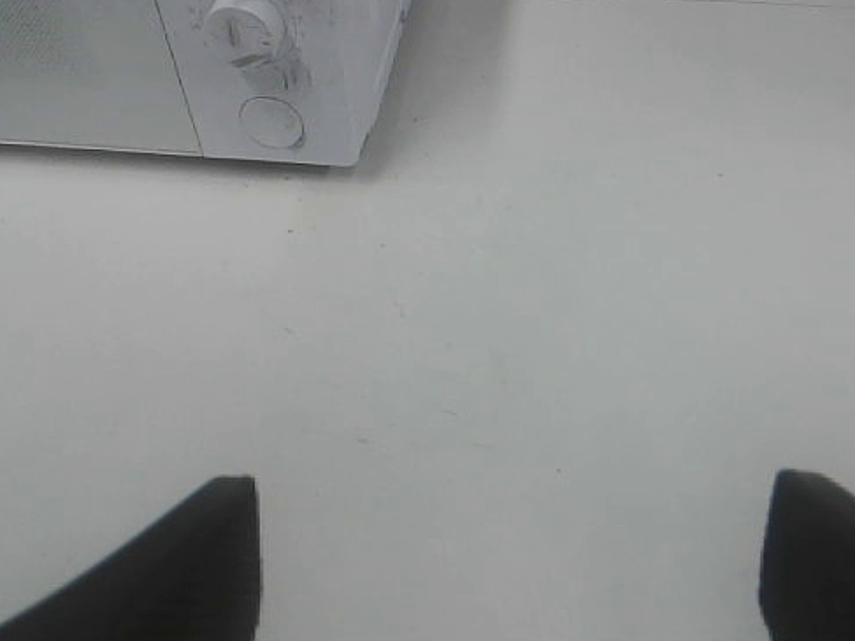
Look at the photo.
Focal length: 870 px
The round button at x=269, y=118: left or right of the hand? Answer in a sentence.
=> In this image, the round button at x=269, y=118 sits on the gripper's left.
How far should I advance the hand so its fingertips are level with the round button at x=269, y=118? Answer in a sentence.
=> The round button at x=269, y=118 lies ahead of the gripper tips, along the gripper axis, by 0.41 m.
